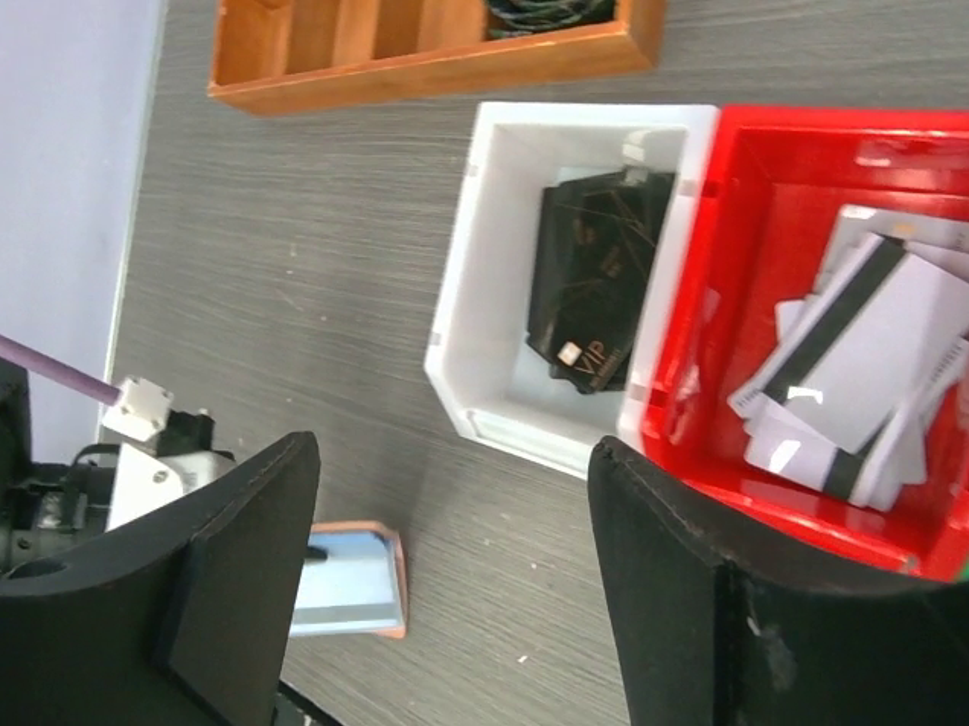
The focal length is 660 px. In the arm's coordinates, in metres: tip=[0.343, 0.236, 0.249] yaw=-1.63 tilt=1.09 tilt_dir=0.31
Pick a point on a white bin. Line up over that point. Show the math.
White bin: at (543, 145)
Spot straight below the gripper: (688, 444)
Offset right in the picture ≈ -0.065 m
Offset up in the picture ≈ 0.158 m
Picture right, in the arm's axes = (cos(yaw), sin(yaw)) = (cos(-1.63), sin(-1.63)) = (-0.059, -0.998)
Picture up, in the arm's axes = (-sin(yaw), cos(yaw)) = (0.998, -0.059)
Move = offset right * picture right + offset up * picture up = -0.065 * (-0.059, -0.998) + 0.158 * (0.998, -0.059) = (0.162, 0.056) m
Target = tip + move = (0.343, 0.236) + (0.162, 0.056) = (0.505, 0.292) m
Distance to move = sqrt(0.162^2 + 0.056^2) = 0.171 m
Lined up before moving (within 0.02 m)? 0.171 >= 0.02, so no
